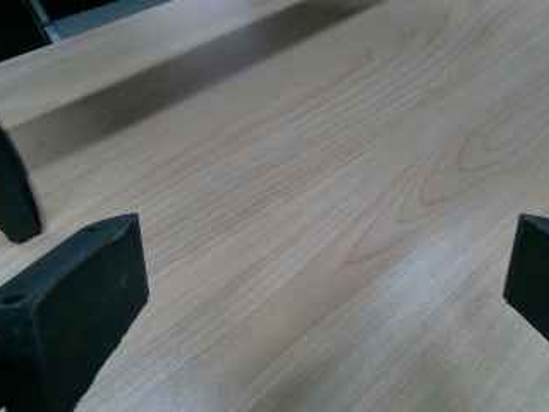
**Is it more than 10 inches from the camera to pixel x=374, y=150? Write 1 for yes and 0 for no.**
0

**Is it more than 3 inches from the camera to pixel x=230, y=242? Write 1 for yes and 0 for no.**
1

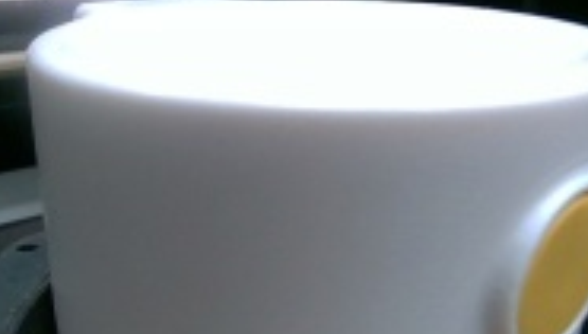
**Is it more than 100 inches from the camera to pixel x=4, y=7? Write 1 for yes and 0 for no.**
0

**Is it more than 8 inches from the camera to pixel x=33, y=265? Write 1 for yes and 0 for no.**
0

